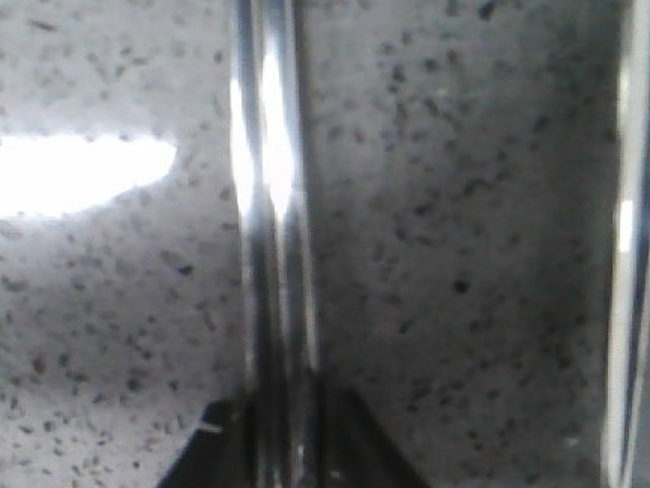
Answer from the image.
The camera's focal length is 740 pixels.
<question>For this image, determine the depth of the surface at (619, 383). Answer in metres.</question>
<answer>0.126 metres</answer>
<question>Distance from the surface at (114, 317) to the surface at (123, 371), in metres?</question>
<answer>0.010 metres</answer>
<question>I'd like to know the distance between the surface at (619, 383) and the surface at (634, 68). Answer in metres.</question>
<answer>0.051 metres</answer>
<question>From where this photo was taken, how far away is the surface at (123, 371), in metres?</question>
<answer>0.119 metres</answer>
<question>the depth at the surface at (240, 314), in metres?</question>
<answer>0.117 metres</answer>
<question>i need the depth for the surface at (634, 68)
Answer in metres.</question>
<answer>0.109 metres</answer>
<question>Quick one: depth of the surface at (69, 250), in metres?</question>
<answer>0.112 metres</answer>
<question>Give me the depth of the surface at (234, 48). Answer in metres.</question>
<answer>0.104 metres</answer>
